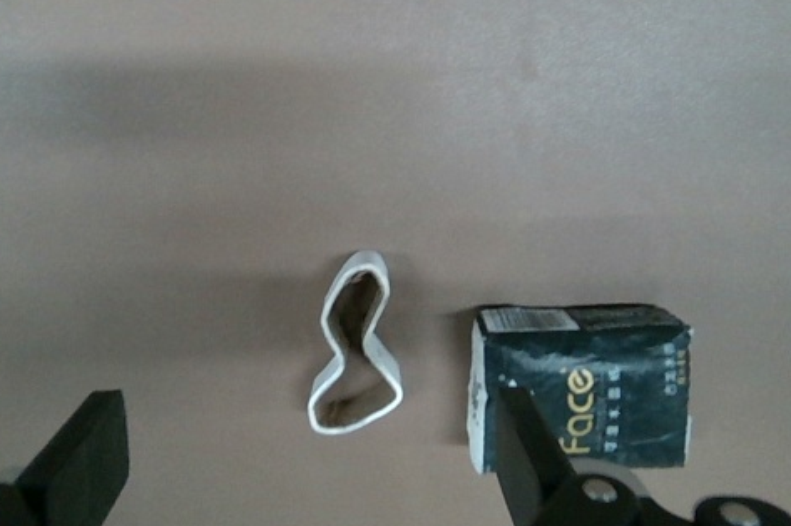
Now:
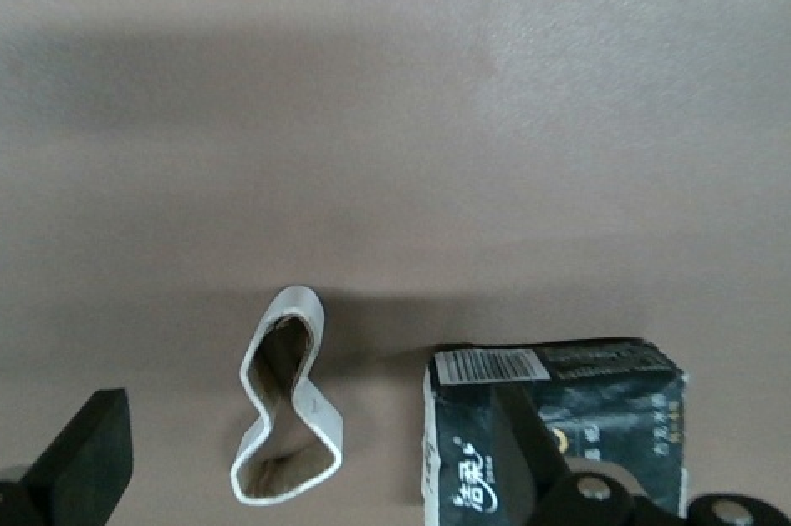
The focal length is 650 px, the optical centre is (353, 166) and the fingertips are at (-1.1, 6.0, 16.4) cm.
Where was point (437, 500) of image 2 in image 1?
[482, 430]
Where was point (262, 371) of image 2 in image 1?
[336, 320]
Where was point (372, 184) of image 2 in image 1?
[430, 167]
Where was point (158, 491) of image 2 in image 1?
[243, 423]
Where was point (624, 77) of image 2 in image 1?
[643, 84]
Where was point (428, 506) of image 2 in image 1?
[474, 439]
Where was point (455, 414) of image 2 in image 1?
[501, 356]
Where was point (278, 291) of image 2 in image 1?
[350, 254]
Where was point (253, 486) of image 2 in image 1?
[325, 419]
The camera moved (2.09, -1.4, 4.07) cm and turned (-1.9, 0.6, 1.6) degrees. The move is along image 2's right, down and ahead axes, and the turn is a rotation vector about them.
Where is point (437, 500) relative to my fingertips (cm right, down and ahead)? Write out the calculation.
Same point in image 1: (482, 430)
Lens distortion: small
Corrected for the turn = (482, 430) rotated by (1.9, -0.6, -1.6) degrees = (480, 401)
Shift in y = 401 - 500 = -99 px
Pixels from centre = 401 - 166 = 235 px
Depth = (focal length * move down - pixels from centre * move ahead) / shift = (650 * (-1.4) - 235 * 4.07) / (-99) = (-910 - 956.45) / (-99) = -1866.45 / (-99) = 18.9 cm
Right of the camera = (x - centre x) * depth / focal length = (437 - 353) * 18.9 / 650 = 2.4 cm
Down from the camera = (y - centre y) * depth / focal length = (500 - 166) * 18.9 / 650 = 9.7 cm
From the fingertips = (right, down, depth) - fingertips = (2.4, 9.7, 18.9) - (-1.1, 6.0, 16.4) = (3.5, 3.7, 2.5) cm
Between the fingers? no
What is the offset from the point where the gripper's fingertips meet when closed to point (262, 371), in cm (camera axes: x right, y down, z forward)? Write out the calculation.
Same point in image 1: (336, 320)
Lens distortion: small
Corrected for the turn = (336, 320) rotated by (1.9, -0.6, -1.6) degrees = (333, 298)
Shift in y = 298 - 371 = -73 px
Pixels from centre = 298 - 166 = 132 px
Depth = (focal length * move down - pixels from centre * move ahead) / shift = (650 * (-1.4) - 132 * 4.07) / (-73) = (-910 - 537.24) / (-73) = -1447.24 / (-73) = 19.8 cm
Right of the camera = (x - centre x) * depth / focal length = (262 - 353) * 19.8 / 650 = -2.8 cm
Down from the camera = (y - centre y) * depth / focal length = (371 - 166) * 19.8 / 650 = 6.2 cm
From the fingertips = (right, down, depth) - fingertips = (-2.8, 6.2, 19.8) - (-1.1, 6.0, 16.4) = (-1.7, 0.2, 3.4) cm
Between the fingers? no
